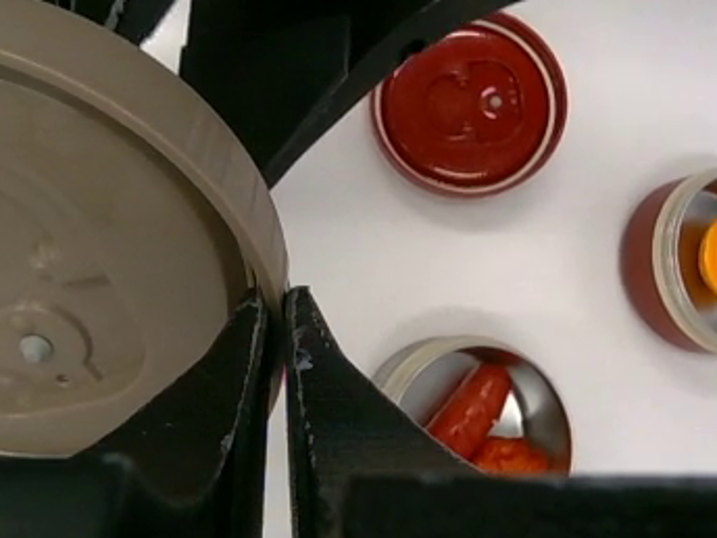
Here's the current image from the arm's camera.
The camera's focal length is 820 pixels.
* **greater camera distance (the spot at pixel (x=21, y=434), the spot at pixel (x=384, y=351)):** the spot at pixel (x=384, y=351)
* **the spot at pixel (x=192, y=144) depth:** 12 centimetres
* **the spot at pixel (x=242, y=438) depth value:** 8 centimetres
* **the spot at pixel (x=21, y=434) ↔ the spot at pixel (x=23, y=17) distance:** 9 centimetres
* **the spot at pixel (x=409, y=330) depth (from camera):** 49 centimetres
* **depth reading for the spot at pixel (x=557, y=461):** 47 centimetres
